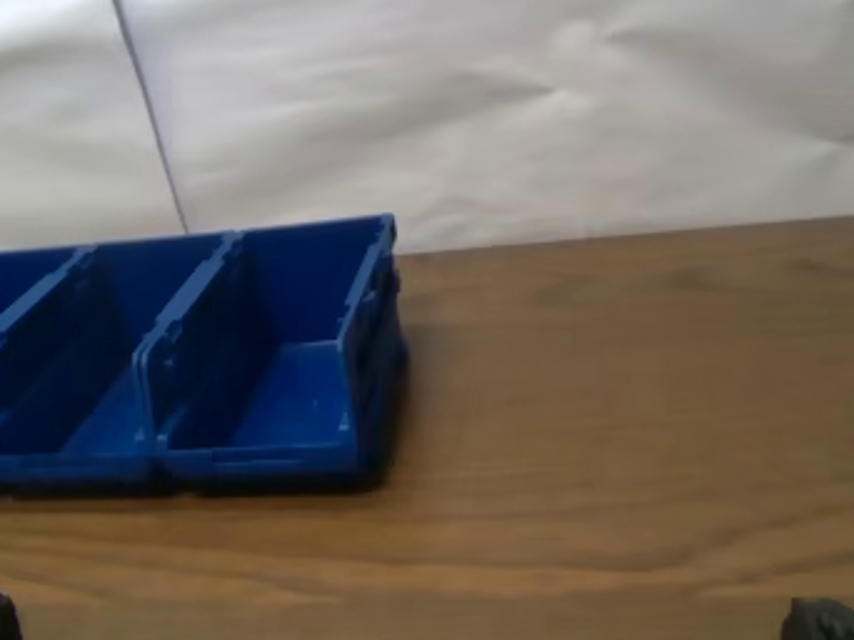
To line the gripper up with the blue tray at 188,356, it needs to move 113 mm to the left.
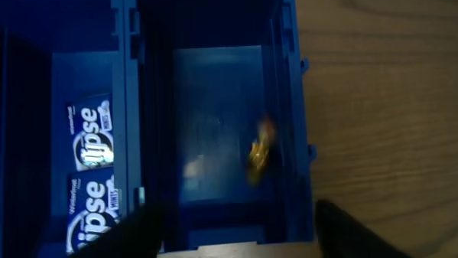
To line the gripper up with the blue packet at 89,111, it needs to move 116 mm to the left.
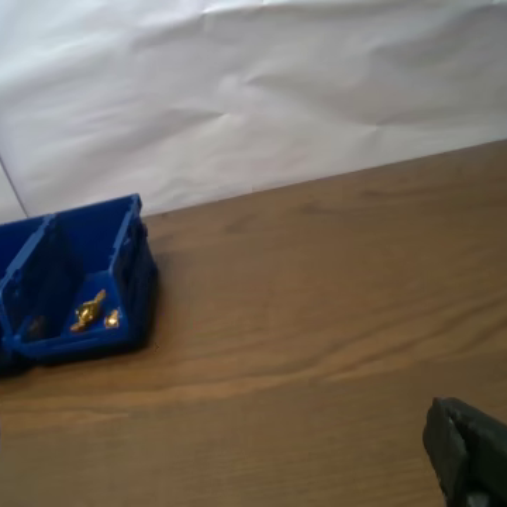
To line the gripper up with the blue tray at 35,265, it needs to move 167 mm to the left.
